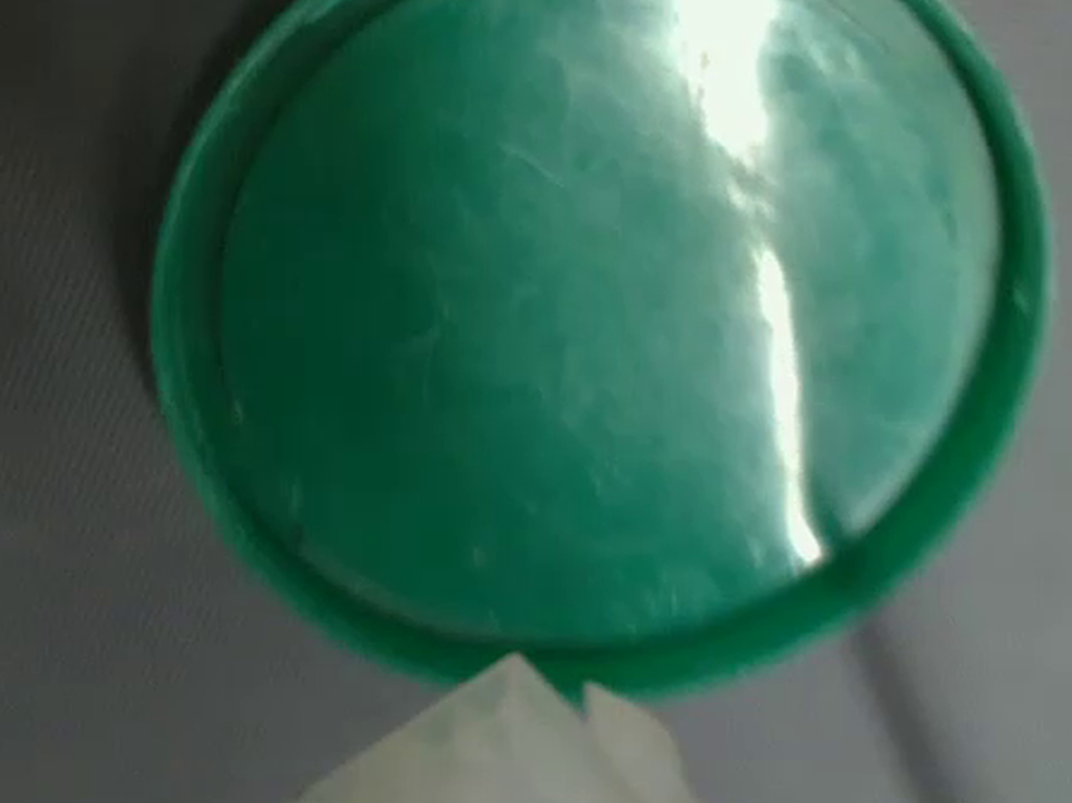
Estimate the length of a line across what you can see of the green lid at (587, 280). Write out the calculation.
Physical size ≈ 8.8 cm
Opposite edges: (157, 266), (1047, 295)
Apparent size = √((1047 − 157)² + (295 − 266)²) = 890 px
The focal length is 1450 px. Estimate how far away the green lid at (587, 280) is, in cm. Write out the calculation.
Depth = focal length × physical size / apparent size = 1450 × 8.8 / 890 = 14.3 cm
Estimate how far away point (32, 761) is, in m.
0.173
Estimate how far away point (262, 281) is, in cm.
14.4
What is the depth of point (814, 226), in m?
0.143
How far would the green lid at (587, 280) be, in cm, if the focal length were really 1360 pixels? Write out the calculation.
Depth = focal length × physical size / apparent size = 1360 × 8.8 / 890 = 13.4 cm
